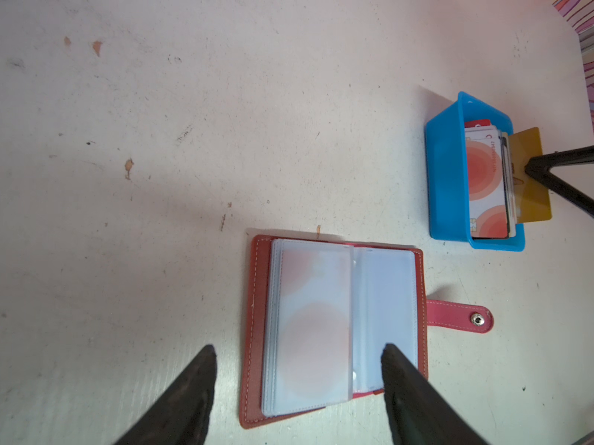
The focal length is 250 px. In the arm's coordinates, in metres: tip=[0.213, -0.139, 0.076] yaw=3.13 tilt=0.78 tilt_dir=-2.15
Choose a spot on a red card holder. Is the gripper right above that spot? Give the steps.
Red card holder: at (451, 314)
Going straight down, the gripper lands at: (246, 326)
Error right in the image ≈ 0.179 m
Error up in the image ≈ -0.007 m (measured in the arm's xy plane; from this camera angle, the point appears above the landing spot)
Image right, in the arm's axes = (cos(yaw), sin(yaw)) = (cos(3.13), sin(3.13)) = (-1.000, 0.012)
Image up, in the arm's axes = (-sin(yaw), cos(yaw)) = (-0.012, -1.000)
Move = error right × image right + error up × image up = 0.179 × (-1.000, 0.012) + (-0.007) × (-0.012, -1.000) = (-0.179, 0.009) m
New position = tip + move = (0.213, -0.139) + (-0.179, 0.009) = (0.034, -0.130) m
Distance to move = √((-0.179)² + 0.009²) = 0.179 m
Lined up (within 0.02 m)? 0.179 ≥ 0.02, so no
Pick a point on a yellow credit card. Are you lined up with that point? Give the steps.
Yellow credit card: at (526, 147)
Going straight down, the gripper lands at: (246, 326)
Error right in the image ≈ 0.253 m
Error up in the image ≈ 0.137 m
Image right, in the arm's axes = (cos(yaw), sin(yaw)) = (cos(3.13), sin(3.13)) = (-1.000, 0.012)
Image up, in the arm's axes = (-sin(yaw), cos(yaw)) = (-0.012, -1.000)
Move = error right × image right + error up × image up = 0.253 × (-1.000, 0.012) + 0.137 × (-0.012, -1.000) = (-0.255, -0.134) m
New position = tip + move = (0.213, -0.139) + (-0.255, -0.134) = (-0.042, -0.273) m
Distance to move = √((-0.255)² + (-0.134)²) = 0.288 m
Lined up (within 0.02 m)? 0.288 ≥ 0.02, so no
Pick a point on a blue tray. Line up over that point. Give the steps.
Blue tray: at (447, 169)
Going straight down, the gripper lands at: (246, 326)
Error right in the image ≈ 0.172 m
Error up in the image ≈ 0.113 m
Image right, in the arm's axes = (cos(yaw), sin(yaw)) = (cos(3.13), sin(3.13)) = (-1.000, 0.012)
Image up, in the arm's axes = (-sin(yaw), cos(yaw)) = (-0.012, -1.000)
Move = error right × image right + error up × image up = 0.172 × (-1.000, 0.012) + 0.113 × (-0.012, -1.000) = (-0.173, -0.111) m
New position = tip + move = (0.213, -0.139) + (-0.173, -0.111) = (0.040, -0.250) m
Distance to move = √((-0.173)² + (-0.111)²) = 0.206 m
Lined up before the move (within 0.02 m)? 0.206 ≥ 0.02, so no
